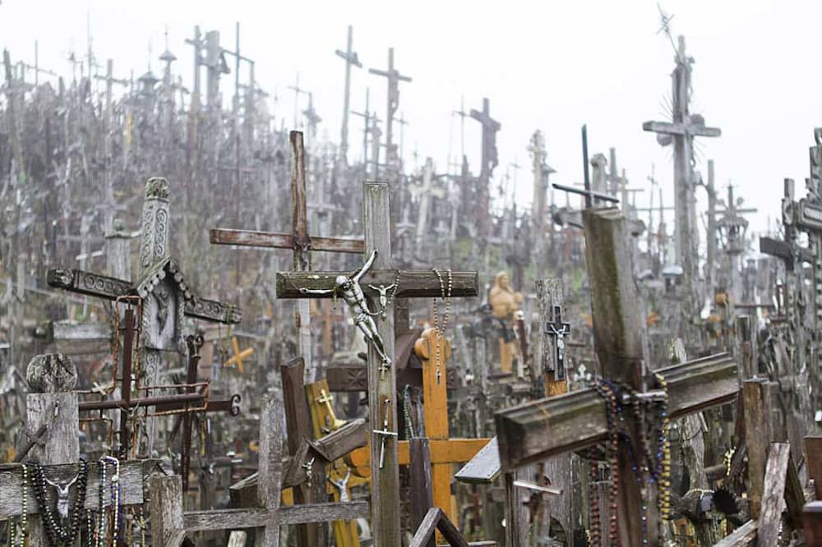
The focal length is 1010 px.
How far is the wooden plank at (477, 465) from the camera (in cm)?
612.5
